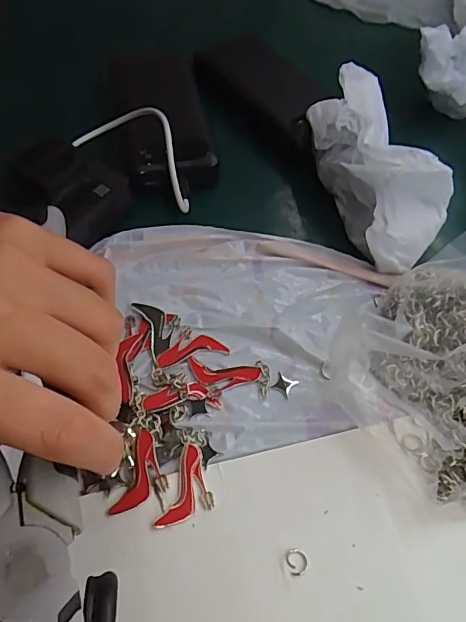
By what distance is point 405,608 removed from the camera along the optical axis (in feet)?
0.759

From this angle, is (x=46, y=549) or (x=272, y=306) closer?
(x=46, y=549)

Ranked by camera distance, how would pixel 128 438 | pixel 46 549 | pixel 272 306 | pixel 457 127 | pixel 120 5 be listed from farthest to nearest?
pixel 120 5 > pixel 457 127 > pixel 272 306 > pixel 128 438 > pixel 46 549

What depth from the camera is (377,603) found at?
232mm

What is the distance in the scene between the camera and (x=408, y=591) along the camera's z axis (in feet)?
0.773

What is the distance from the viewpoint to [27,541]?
141mm

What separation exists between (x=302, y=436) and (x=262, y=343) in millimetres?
66

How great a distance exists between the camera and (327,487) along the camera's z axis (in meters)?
0.262

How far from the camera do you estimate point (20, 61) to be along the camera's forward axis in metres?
0.811

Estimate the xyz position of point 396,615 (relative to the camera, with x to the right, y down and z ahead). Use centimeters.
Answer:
(8.3, 15.4, 23.0)

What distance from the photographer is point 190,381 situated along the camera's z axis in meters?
0.292

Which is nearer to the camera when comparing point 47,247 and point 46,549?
point 46,549

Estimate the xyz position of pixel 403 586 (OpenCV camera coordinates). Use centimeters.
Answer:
(8.9, 14.3, 23.7)

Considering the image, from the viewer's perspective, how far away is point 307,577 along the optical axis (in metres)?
0.237

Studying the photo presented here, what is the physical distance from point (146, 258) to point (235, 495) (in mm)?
174

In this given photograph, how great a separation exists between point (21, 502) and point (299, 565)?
0.156 m

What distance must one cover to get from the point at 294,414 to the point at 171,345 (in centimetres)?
9.0

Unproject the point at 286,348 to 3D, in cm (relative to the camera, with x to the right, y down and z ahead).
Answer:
(3.5, 2.5, 30.7)

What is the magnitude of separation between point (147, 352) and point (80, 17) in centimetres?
63.5

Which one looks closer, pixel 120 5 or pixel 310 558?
pixel 310 558

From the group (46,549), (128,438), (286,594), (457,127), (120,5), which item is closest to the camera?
(46,549)

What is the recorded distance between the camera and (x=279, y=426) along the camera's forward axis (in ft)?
0.917

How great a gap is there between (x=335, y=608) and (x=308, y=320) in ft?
0.552
